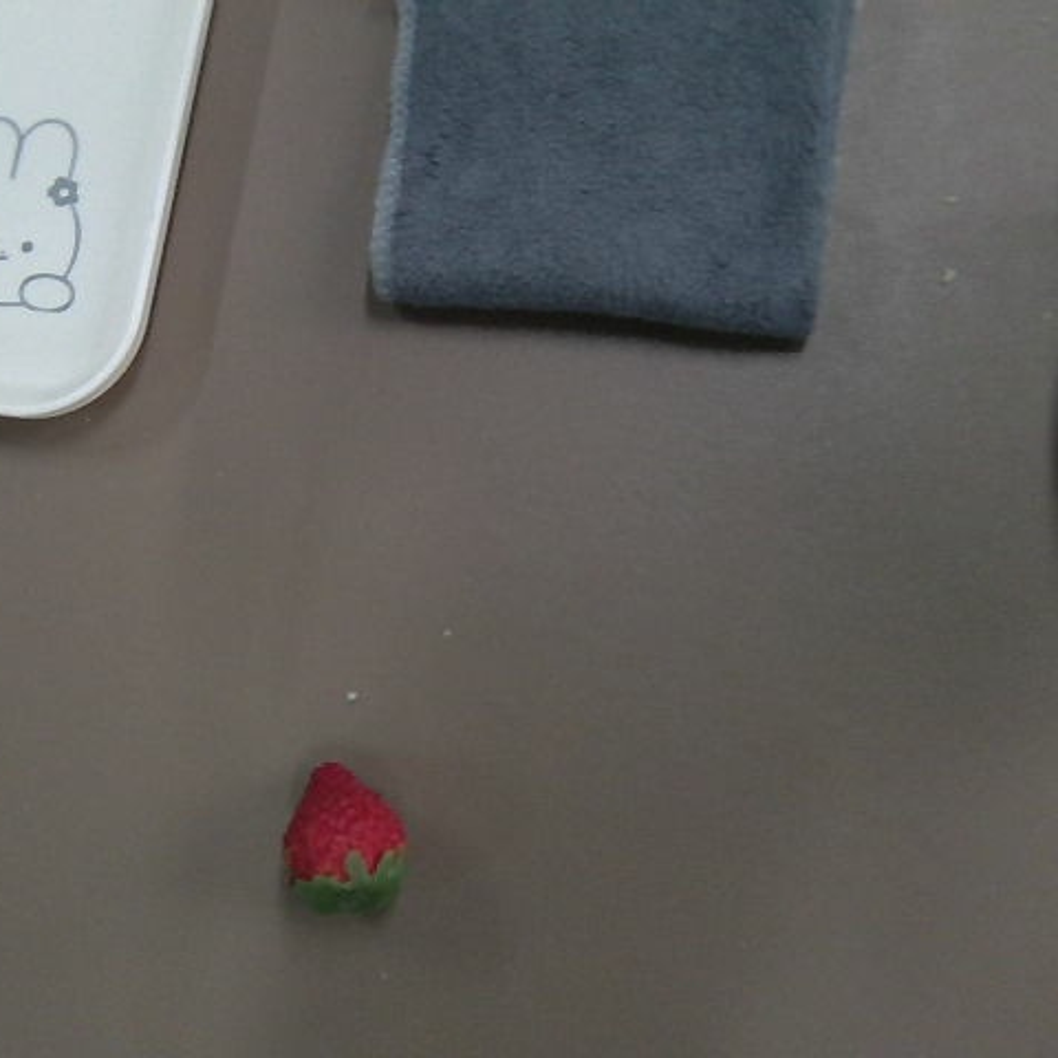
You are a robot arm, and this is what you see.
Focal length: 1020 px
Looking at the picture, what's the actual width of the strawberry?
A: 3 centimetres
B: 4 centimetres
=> A
